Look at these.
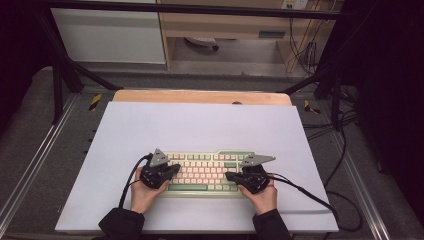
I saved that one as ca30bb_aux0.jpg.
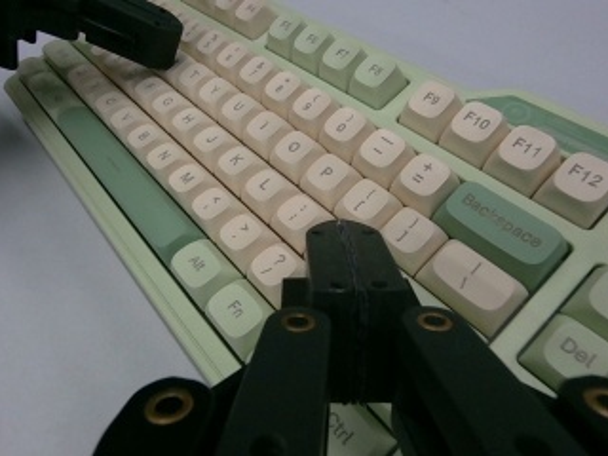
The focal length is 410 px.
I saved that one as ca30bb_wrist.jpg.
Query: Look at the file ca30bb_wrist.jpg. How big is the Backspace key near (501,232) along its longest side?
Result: 1.4 inches
